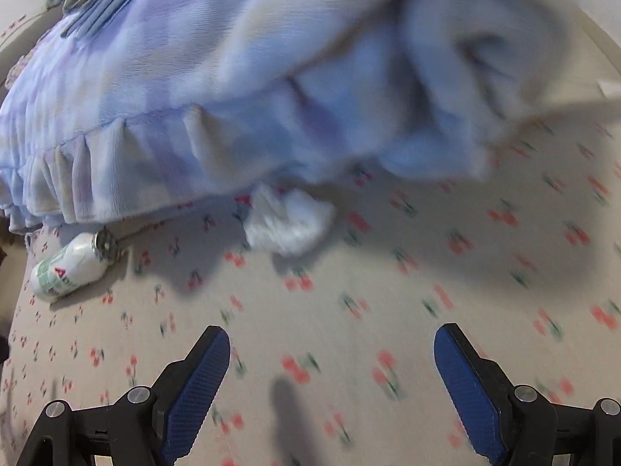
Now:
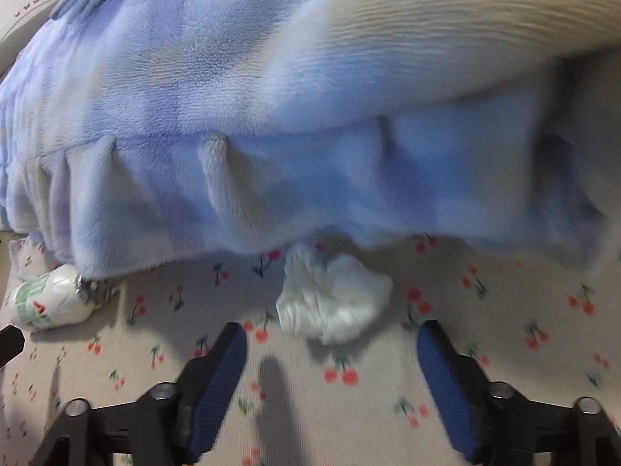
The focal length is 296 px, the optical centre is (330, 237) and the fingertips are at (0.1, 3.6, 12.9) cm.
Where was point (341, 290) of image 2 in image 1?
[294, 215]
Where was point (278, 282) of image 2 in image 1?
[247, 215]
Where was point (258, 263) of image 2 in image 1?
[235, 207]
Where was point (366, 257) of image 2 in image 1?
[314, 191]
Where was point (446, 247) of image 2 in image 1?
[380, 180]
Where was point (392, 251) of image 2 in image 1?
[335, 186]
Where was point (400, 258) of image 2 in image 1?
[343, 191]
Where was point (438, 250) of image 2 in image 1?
[373, 182]
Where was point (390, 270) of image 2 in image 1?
[333, 199]
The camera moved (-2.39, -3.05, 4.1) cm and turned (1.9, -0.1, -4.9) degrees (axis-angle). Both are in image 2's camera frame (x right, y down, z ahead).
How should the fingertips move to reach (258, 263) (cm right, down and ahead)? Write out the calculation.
In image 1: (235, 207)
Lens distortion: small
With the camera's turn undone = (235, 207) rotated by (-1.9, 0.1, 4.9) degrees = (238, 209)
Shift in y = 209 - 263 = -54 px
Pixels from centre = 209 - 237 = -28 px
Depth = (focal length · move down - pixels from centre · move ahead) / shift = (296 · (-3.05) - (-28) · 4.1) / (-54) = (-902.8 - (-114.8)) / (-54) = -788 / (-54) = 14.6 cm
Right of the camera = (x - centre x) · depth / focal length = (258 - 330) · 14.6 / 296 = -3.6 cm
Down from the camera = (y - centre y) · depth / focal length = (263 - 237) · 14.6 / 296 = 1.3 cm
From the fingertips = (right, down, depth) - fingertips = (-3.6, 1.3, 14.6) - (0.1, 3.6, 12.9) = (-3.7, -2.3, 1.7) cm
If I closed now, would that point be between the fingertips? no
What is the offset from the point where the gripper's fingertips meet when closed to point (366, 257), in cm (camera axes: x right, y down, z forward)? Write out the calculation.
In image 1: (314, 191)
Lens distortion: small
With the camera's turn undone = (314, 191) rotated by (-1.9, 0.1, 4.9) degrees = (318, 200)
Shift in y = 200 - 257 = -57 px
Pixels from centre = 200 - 237 = -37 px
Depth = (focal length · move down - pixels from centre · move ahead) / shift = (296 · (-3.05) - (-37) · 4.1) / (-57) = (-902.8 - (-151.7)) / (-57) = -751.1 / (-57) = 13.2 cm
Right of the camera = (x - centre x) · depth / focal length = (366 - 330) · 13.2 / 296 = 1.6 cm
Down from the camera = (y - centre y) · depth / focal length = (257 - 237) · 13.2 / 296 = 0.9 cm
From the fingertips = (right, down, depth) - fingertips = (1.6, 0.9, 13.2) - (0.1, 3.6, 12.9) = (1.5, -2.7, 0.3) cm
If I closed now, would that point be between the fingertips? no
